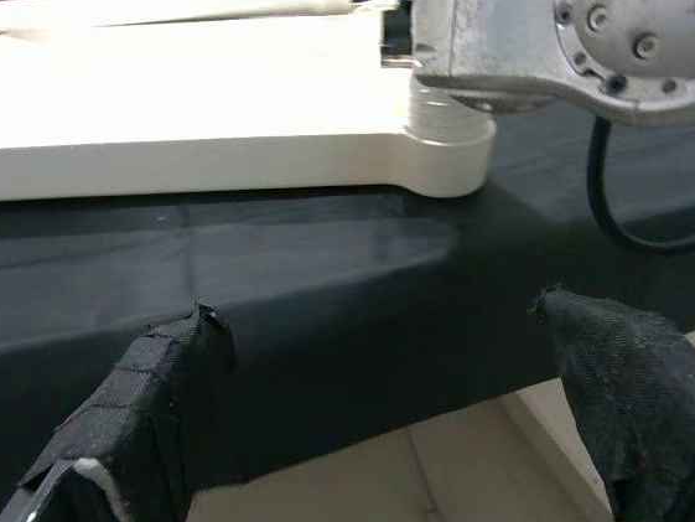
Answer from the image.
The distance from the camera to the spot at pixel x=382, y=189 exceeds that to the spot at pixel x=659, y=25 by 0.154 m.
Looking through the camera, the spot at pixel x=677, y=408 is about 0.065 m away.
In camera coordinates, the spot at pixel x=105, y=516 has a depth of 0.063 m.
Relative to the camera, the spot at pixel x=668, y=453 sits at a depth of 0.066 m.
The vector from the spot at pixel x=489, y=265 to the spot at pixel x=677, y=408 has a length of 0.180 m.
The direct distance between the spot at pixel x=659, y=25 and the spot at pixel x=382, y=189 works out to 0.168 m.
